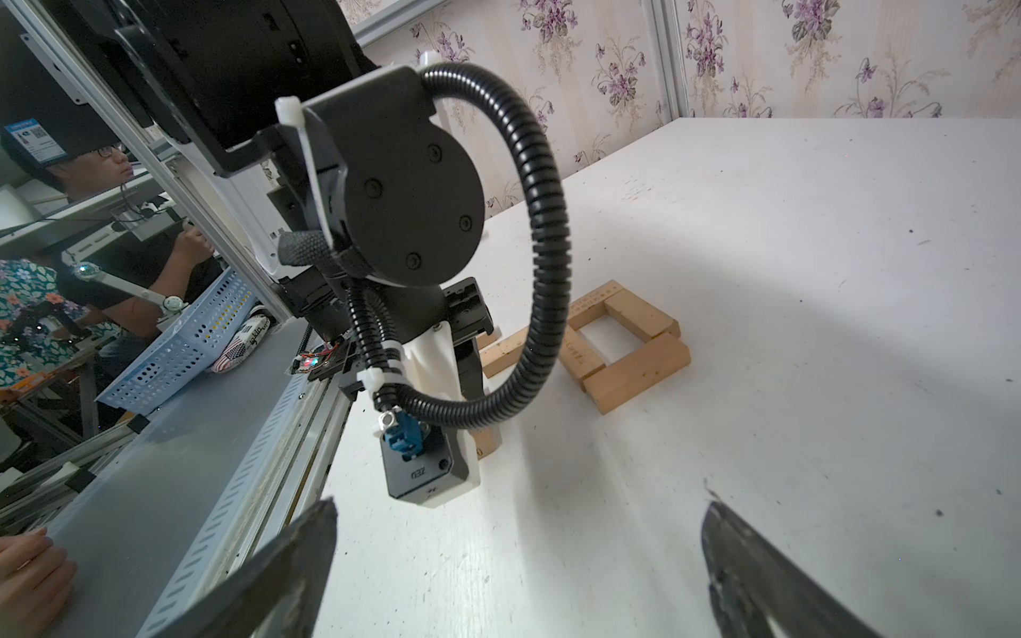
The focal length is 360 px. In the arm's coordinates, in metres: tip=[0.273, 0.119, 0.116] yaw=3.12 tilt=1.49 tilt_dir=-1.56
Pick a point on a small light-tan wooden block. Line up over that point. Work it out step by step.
Small light-tan wooden block: pixel (661, 357)
Spot straight below the gripper: below the image
Gap right in the image: about 0.075 m
Gap up in the image: about 0.153 m
Image right, in the arm's axes = (cos(yaw), sin(yaw)) = (cos(3.12), sin(3.12)) = (-1.000, 0.022)
Image up, in the arm's axes = (-sin(yaw), cos(yaw)) = (-0.022, -1.000)
Move = gap right * image right + gap up * image up = 0.075 * (-1.000, 0.022) + 0.153 * (-0.022, -1.000) = (-0.078, -0.151) m
Goal = tip + move = (0.273, 0.119) + (-0.078, -0.151) = (0.195, -0.032) m
Length of the move = sqrt((-0.078)^2 + (-0.151)^2) = 0.170 m
Already lined up (within 0.02 m)? 0.170 >= 0.02, so no
